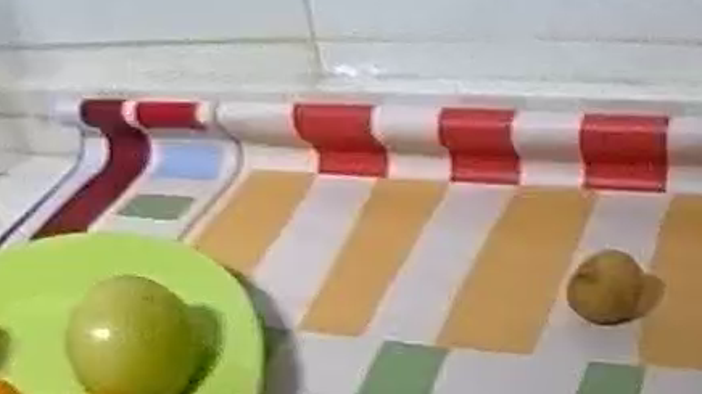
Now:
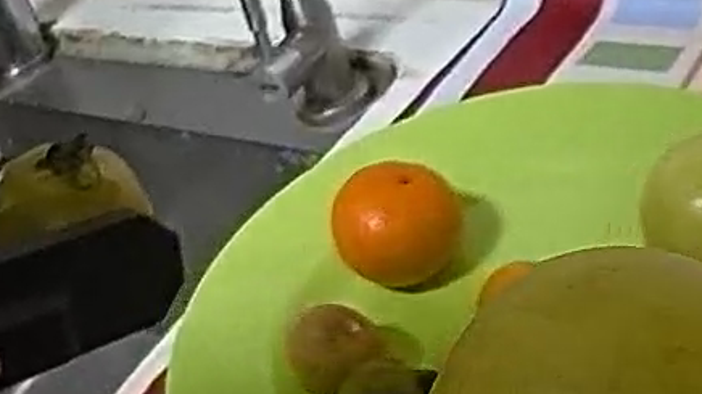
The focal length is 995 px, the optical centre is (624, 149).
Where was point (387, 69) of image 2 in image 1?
out of view
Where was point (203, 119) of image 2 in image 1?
out of view
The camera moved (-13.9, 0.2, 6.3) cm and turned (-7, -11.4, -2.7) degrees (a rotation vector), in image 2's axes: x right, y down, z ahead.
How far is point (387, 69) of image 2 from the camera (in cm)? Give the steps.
Same point in image 1: out of view, so can't triangulate
Depth: about 46.1 cm
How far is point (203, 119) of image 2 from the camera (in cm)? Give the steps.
Same point in image 1: out of view, so can't triangulate
Depth: about 46.6 cm
